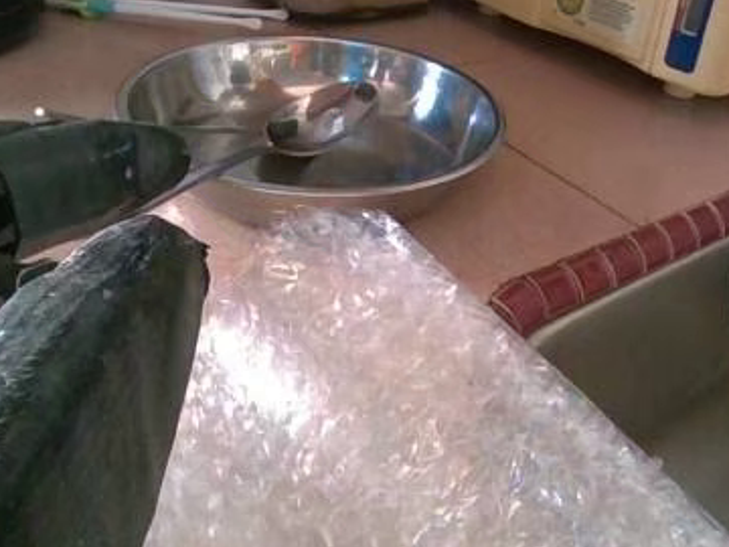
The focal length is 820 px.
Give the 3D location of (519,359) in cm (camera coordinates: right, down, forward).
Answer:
(3.8, 2.1, 19.8)

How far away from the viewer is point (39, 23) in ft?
1.618

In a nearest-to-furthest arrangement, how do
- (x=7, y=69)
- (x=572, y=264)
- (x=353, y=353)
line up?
1. (x=353, y=353)
2. (x=572, y=264)
3. (x=7, y=69)

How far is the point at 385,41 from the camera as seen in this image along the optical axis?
1.672 feet

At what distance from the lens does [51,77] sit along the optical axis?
432 millimetres

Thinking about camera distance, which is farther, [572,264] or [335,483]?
[572,264]

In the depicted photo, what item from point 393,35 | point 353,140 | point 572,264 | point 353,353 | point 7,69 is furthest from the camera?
point 393,35

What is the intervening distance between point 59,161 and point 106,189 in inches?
0.73

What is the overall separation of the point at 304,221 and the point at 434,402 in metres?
0.076

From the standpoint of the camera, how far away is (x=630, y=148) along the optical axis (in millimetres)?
409

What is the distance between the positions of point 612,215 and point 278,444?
8.50 inches

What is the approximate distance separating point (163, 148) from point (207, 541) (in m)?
0.126

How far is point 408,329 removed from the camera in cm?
21.2

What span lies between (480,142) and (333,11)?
0.698ft

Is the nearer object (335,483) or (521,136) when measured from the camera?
(335,483)

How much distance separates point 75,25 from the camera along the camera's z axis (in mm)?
496

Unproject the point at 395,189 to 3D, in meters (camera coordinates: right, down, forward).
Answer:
(0.012, -0.031, 0.297)

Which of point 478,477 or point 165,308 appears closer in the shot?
point 165,308

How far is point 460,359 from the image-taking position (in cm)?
20.1

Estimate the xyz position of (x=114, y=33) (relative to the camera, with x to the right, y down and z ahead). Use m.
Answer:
(-0.148, -0.143, 0.490)

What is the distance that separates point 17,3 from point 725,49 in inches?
14.82

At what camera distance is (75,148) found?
0.222m

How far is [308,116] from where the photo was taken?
1.154 ft
